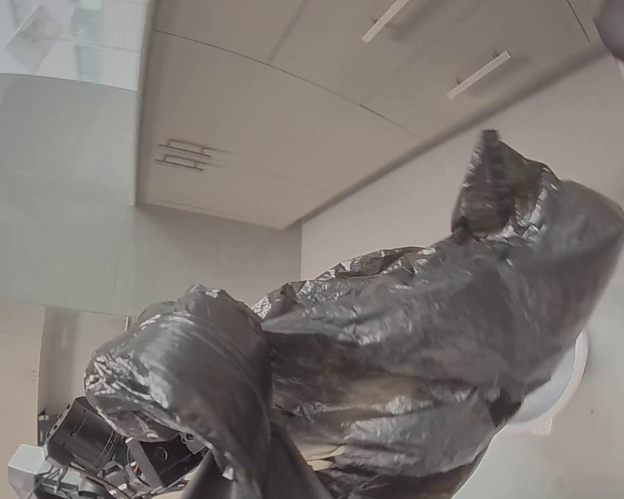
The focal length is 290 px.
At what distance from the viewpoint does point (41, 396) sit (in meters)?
1.48

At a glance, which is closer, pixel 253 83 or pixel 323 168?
pixel 253 83

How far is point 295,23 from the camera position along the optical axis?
424mm

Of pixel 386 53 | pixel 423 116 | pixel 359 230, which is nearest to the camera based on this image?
pixel 386 53

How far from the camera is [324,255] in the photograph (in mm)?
1237

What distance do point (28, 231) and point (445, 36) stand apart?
129.6 cm

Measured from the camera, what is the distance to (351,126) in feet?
2.28

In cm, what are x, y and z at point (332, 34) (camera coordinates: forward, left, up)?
(44.8, -5.1, 37.0)

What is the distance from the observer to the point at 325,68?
1.721 ft

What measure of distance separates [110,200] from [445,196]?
3.729 ft

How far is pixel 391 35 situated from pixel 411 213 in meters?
0.53

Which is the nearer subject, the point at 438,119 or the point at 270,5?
the point at 270,5

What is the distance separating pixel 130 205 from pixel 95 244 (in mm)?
207

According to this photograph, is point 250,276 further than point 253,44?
Yes

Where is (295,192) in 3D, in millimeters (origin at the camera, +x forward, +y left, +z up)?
(1026, 56, 200)

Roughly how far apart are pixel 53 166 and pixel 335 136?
1.04 metres

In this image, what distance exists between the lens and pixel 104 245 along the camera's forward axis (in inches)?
34.78

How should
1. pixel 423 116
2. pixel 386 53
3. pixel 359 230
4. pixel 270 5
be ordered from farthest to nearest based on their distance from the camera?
pixel 359 230, pixel 423 116, pixel 386 53, pixel 270 5

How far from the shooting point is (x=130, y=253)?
3.074ft

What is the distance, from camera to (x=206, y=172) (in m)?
0.86

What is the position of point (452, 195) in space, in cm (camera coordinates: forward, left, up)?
(76.7, -38.1, 14.7)

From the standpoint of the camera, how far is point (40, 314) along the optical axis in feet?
5.22

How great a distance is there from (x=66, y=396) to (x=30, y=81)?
2.32 m
